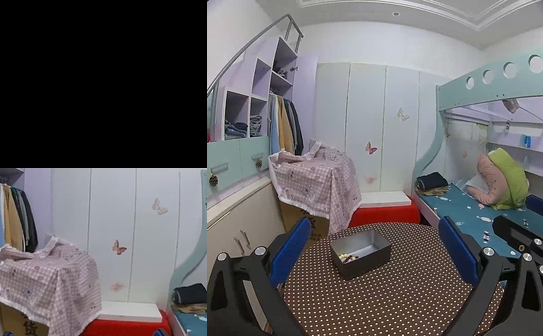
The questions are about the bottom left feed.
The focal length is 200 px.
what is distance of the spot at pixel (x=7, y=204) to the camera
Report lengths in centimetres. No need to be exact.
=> That's 127 centimetres.
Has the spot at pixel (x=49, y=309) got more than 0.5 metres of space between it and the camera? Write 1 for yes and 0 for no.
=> 1
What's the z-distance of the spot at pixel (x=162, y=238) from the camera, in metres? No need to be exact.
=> I'd estimate 1.70 metres.
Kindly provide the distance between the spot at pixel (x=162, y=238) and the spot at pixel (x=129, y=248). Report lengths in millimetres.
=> Straight line: 318 millimetres.
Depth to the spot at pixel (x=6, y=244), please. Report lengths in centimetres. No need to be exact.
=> It's about 113 centimetres away.
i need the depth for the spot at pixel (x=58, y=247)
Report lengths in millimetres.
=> That's 1634 millimetres.
